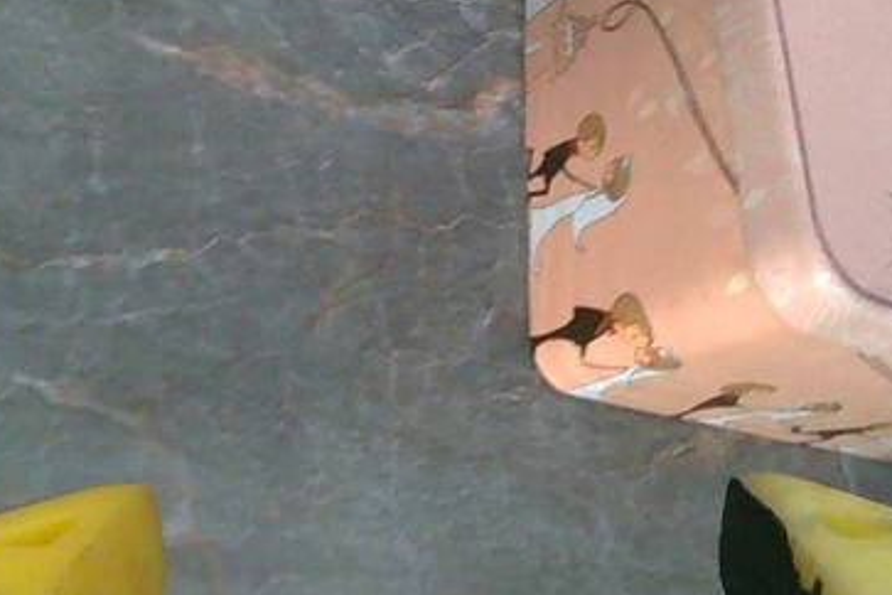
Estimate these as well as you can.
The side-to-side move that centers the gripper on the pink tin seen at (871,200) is 0.089 meters right.
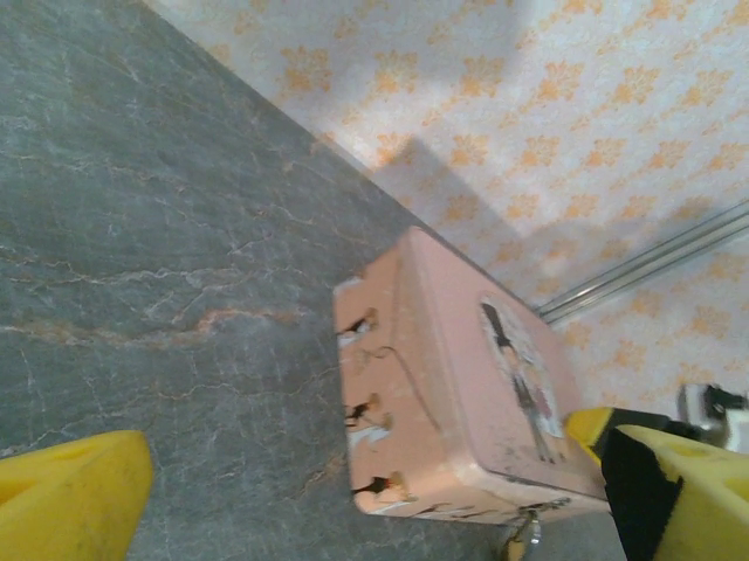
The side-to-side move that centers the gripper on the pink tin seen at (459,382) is 0.048 meters right.
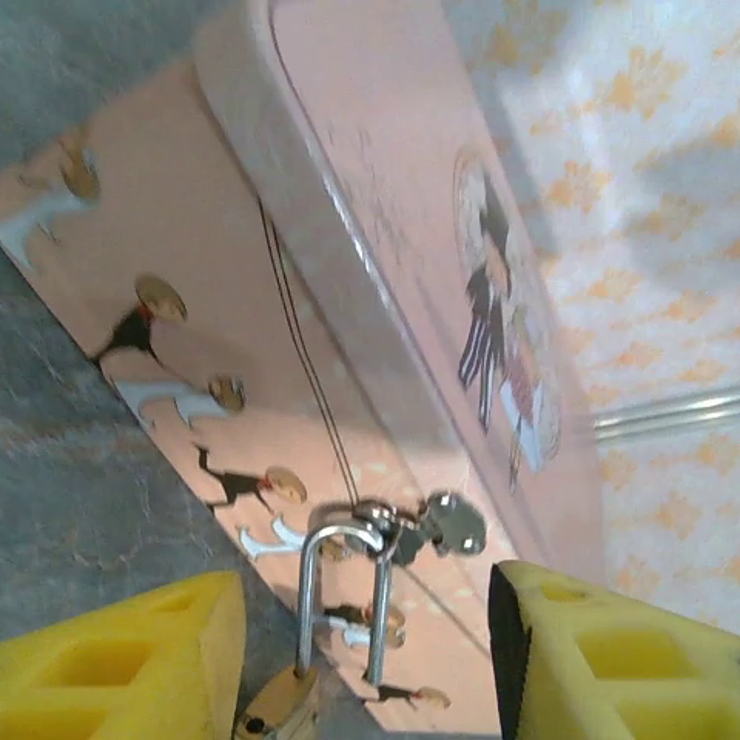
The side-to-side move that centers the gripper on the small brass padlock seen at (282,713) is 0.025 meters left.
